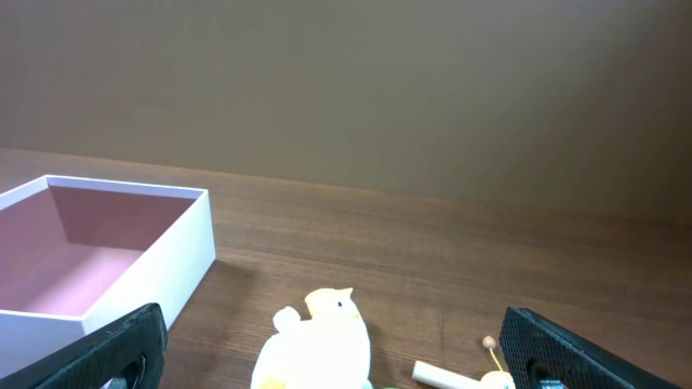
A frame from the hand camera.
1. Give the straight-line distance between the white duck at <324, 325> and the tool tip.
19 cm
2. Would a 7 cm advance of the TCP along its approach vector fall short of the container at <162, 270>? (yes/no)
yes
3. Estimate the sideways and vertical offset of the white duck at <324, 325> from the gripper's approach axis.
left: 1 cm and down: 13 cm
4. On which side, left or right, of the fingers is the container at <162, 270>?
left
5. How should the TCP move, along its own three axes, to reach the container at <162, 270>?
left: 16 cm, down: 11 cm and forward: 17 cm
